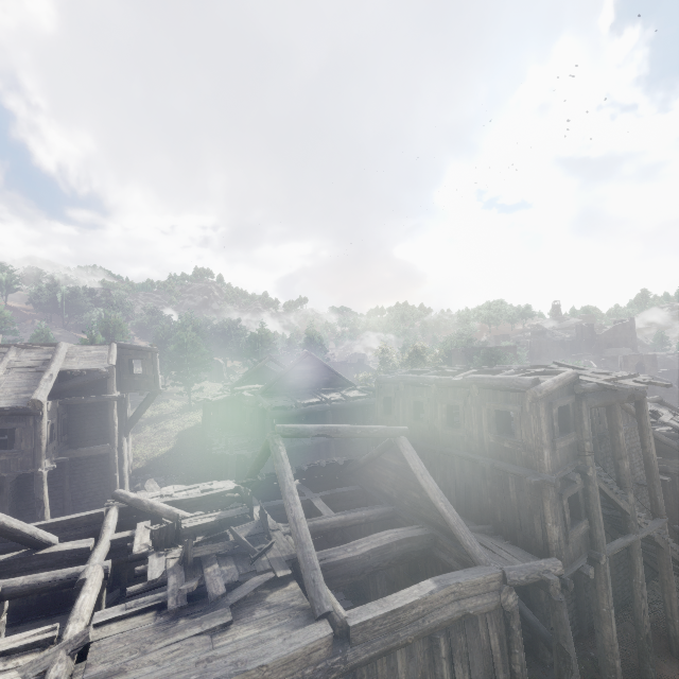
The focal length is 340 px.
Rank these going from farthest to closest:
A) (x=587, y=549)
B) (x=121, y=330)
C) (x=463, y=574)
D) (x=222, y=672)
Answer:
1. (x=121, y=330)
2. (x=587, y=549)
3. (x=463, y=574)
4. (x=222, y=672)

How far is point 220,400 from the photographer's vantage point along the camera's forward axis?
89.9ft

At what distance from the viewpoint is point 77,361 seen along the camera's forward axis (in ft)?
61.3

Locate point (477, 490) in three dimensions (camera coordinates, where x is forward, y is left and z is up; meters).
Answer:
(12.62, -5.15, -5.62)

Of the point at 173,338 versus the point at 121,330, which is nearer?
the point at 121,330

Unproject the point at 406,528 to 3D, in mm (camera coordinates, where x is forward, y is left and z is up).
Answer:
(10711, -2125, -5975)

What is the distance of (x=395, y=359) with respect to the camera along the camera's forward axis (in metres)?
31.2

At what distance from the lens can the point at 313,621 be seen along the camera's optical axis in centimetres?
709

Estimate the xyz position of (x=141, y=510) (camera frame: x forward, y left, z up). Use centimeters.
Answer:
(1295, 754, -653)

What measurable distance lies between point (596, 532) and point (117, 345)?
25024 millimetres

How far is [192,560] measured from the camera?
8.47 meters

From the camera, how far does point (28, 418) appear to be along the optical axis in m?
15.3

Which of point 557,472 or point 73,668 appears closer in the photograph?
point 73,668

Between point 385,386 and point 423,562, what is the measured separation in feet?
27.6

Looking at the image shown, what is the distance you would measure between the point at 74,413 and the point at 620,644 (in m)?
28.3

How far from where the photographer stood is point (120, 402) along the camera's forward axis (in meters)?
20.8

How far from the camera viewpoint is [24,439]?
15133mm

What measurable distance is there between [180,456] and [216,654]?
75.8ft

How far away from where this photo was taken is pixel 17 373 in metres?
16.7

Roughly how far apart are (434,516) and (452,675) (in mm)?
3709

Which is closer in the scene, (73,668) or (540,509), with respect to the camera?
(73,668)

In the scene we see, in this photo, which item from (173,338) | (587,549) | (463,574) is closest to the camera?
(463,574)

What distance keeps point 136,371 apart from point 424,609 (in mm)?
74512
